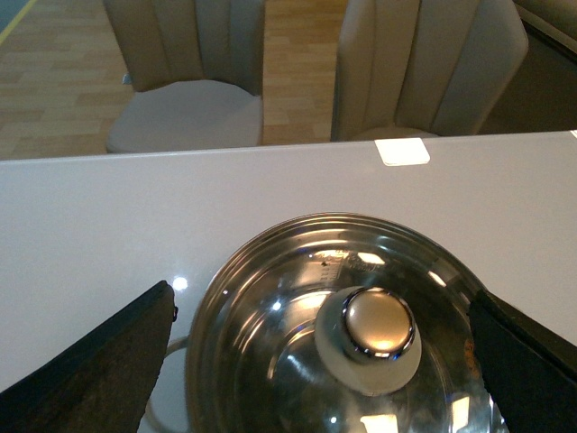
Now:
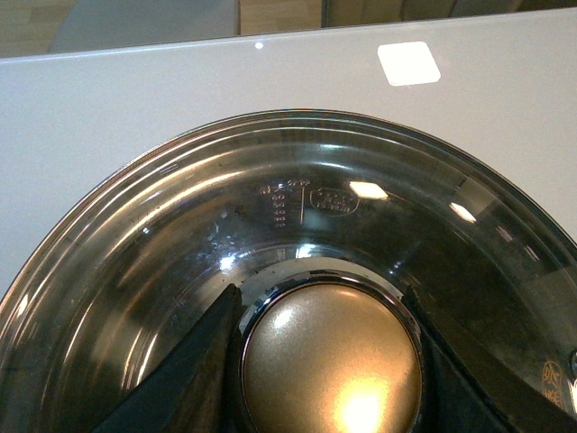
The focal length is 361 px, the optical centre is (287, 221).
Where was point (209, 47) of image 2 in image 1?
[259, 153]
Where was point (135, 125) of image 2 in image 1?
[209, 208]
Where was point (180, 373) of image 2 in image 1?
on the gripper
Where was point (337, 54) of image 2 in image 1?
[351, 161]
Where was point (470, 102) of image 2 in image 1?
[446, 198]
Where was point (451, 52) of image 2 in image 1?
[432, 162]
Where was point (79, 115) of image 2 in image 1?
[169, 199]
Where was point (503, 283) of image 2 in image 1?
[455, 310]
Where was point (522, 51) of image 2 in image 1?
[482, 163]
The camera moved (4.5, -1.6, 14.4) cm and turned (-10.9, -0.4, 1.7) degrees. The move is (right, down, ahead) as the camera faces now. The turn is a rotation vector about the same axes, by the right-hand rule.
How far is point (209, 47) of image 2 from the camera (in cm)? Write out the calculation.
Match in image 1: (259, 153)
Lens distortion: small
Corrected for the turn = (259, 153) rotated by (10.9, 0.4, -1.7) degrees = (257, 79)
Shift in x = 257 - 209 = 48 px
Pixels from centre = 257 - 287 = -30 px
Depth = (focal length * move right - pixels from centre * move ahead) / shift = (361 * 4.5 - (-30) * 14.4) / 48 = (1624.5 - (-432)) / 48 = 2056.5 / 48 = 42.8 cm
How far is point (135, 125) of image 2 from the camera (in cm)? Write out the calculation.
Match in image 1: (209, 208)
Lens distortion: small
Corrected for the turn = (209, 208) rotated by (10.9, 0.4, -1.7) degrees = (208, 140)
Shift in x = 208 - 135 = 73 px
Pixels from centre = 208 - 287 = -79 px
Depth = (focal length * move right - pixels from centre * move ahead) / shift = (361 * 4.5 - (-79) * 14.4) / 73 = (1624.5 - (-1137.6)) / 73 = 2762.1 / 73 = 37.8 cm
